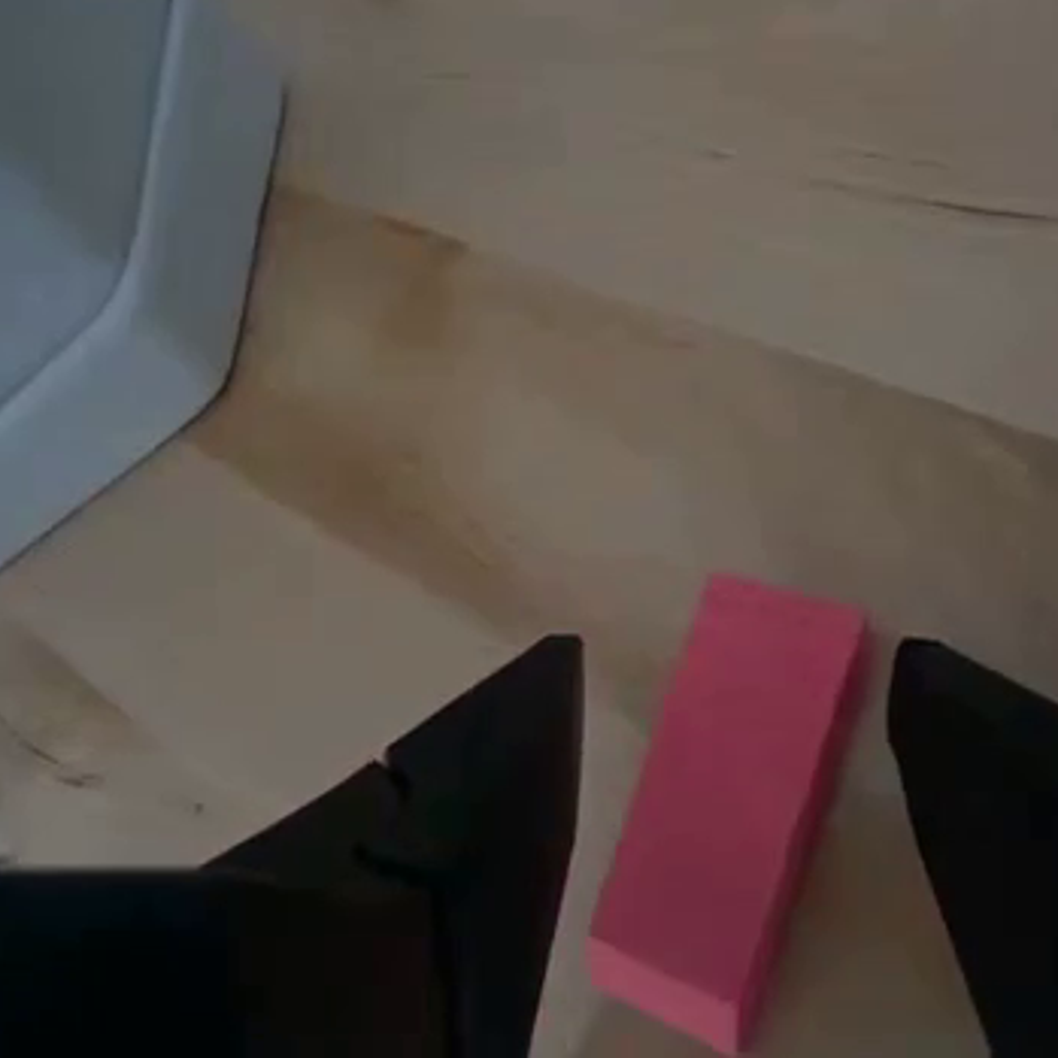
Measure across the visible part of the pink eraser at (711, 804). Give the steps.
True span ≈ 1.9 cm
Edges: (642, 782), (815, 838)
Span in pixels = √((815 - 642)² + (838 - 782)²) = 182 px
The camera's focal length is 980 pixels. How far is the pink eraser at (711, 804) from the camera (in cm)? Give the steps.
Distance = focal length · true span / span in pixels = 980 · 1.9 / 182 = 10.2 cm
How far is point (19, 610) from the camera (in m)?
0.156
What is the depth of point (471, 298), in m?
0.140
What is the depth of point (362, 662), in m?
0.130
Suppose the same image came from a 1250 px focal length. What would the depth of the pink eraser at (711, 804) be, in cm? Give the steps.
Distance = focal length · true span / span in pixels = 1250 · 1.9 / 182 = 13.0 cm
